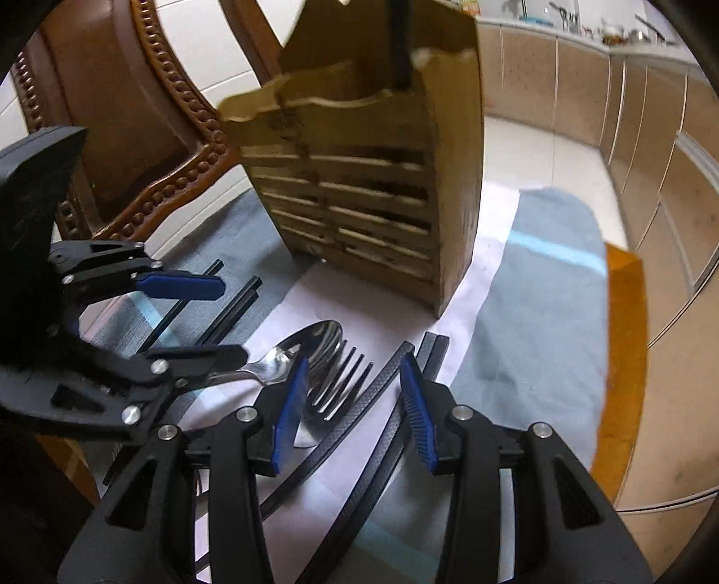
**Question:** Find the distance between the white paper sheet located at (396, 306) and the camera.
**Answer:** 17.1 centimeters

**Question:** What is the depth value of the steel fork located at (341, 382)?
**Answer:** 14.7 centimeters

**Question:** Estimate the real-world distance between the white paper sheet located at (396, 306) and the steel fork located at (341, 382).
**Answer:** 5.8 centimeters

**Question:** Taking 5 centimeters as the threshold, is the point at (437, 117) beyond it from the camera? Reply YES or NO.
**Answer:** YES

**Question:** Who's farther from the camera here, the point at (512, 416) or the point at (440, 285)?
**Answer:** the point at (440, 285)

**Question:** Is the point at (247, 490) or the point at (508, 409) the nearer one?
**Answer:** the point at (247, 490)

